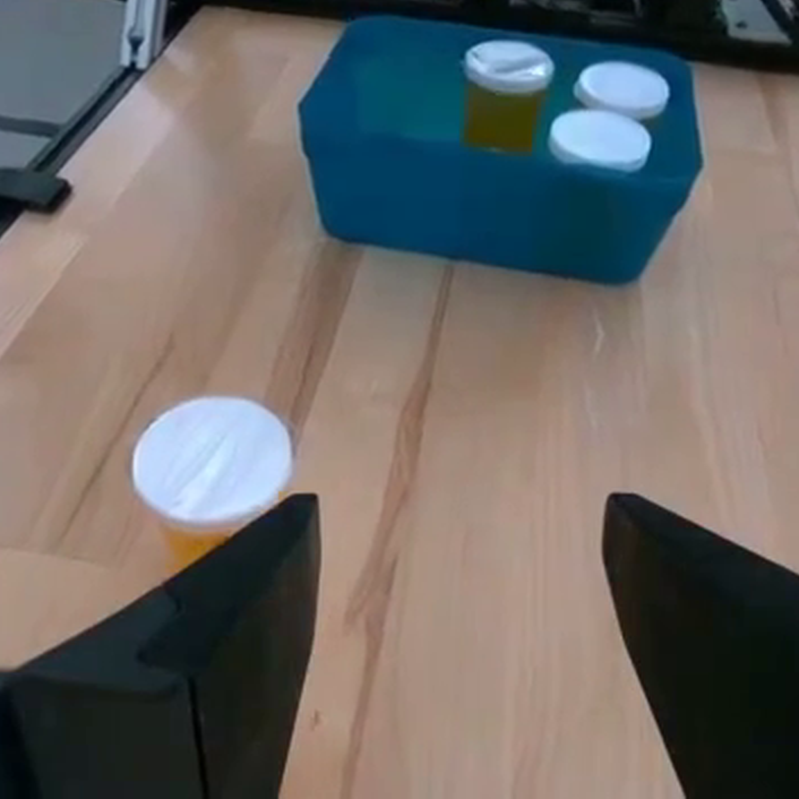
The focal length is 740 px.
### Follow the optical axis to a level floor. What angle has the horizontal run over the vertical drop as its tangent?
41°

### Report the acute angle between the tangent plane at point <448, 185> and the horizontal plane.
85°

